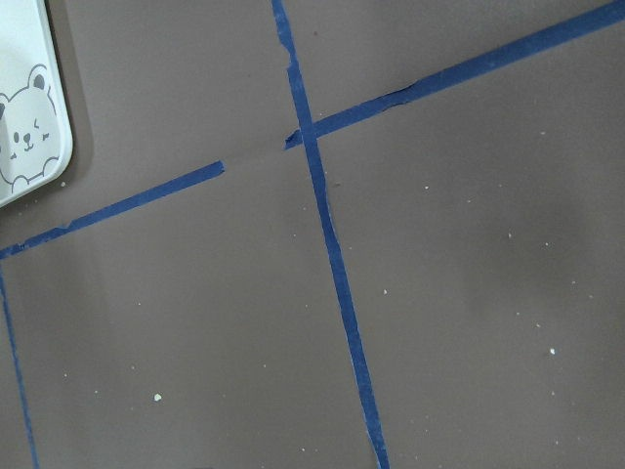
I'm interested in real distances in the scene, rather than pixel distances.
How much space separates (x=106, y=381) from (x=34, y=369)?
0.11m

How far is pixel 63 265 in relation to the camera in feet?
1.38

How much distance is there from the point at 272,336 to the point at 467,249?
0.14m

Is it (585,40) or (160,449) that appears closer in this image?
(585,40)

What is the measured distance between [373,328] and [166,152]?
0.21 m

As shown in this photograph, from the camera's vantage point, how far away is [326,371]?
0.29m

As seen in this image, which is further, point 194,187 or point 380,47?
point 194,187

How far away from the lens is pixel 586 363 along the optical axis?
22.0 centimetres

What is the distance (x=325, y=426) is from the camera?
294 millimetres

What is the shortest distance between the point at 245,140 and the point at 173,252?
0.356 feet

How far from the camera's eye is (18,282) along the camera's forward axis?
0.46m

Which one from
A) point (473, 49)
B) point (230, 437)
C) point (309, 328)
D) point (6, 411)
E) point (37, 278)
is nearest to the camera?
point (473, 49)

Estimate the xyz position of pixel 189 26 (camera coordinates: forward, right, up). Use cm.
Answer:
(32.9, -9.0, 15.0)

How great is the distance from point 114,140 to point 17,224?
169 millimetres

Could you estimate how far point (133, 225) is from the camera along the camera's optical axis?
37.1 cm

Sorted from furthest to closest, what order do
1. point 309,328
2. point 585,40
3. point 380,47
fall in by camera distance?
point 309,328, point 380,47, point 585,40

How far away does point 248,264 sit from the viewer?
1.038 feet

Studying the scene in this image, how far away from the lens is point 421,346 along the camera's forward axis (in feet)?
0.85

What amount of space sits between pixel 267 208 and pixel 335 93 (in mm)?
87

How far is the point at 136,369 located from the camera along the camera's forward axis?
381 mm

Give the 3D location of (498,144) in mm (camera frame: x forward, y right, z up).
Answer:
(233, 95, 46)

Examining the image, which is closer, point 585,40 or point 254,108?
point 585,40

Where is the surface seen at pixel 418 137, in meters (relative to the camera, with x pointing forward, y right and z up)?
(0.253, 0.059, 0.054)
